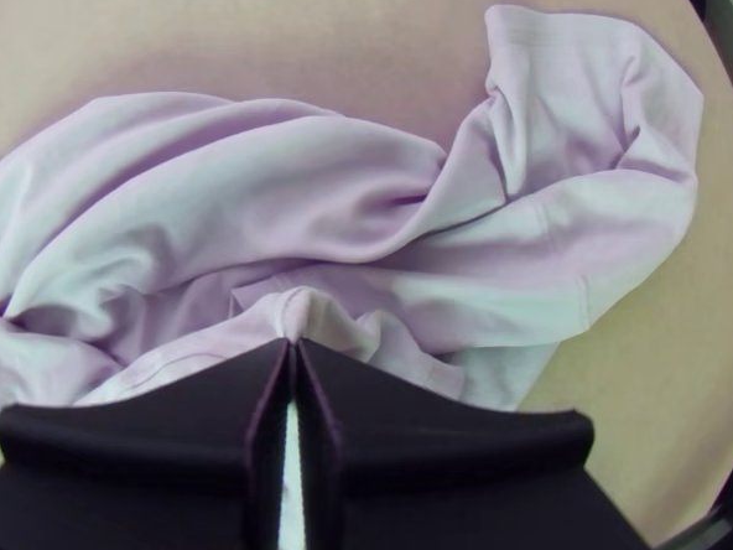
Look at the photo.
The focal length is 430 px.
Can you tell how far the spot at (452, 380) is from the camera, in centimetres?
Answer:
18.8 cm
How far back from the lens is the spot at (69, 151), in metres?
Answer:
0.160 m
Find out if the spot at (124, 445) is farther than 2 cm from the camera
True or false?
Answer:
True
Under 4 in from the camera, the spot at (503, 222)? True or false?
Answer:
False
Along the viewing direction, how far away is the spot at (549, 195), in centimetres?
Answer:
17.9 cm
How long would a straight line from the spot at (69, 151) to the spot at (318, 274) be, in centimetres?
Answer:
13.3 cm
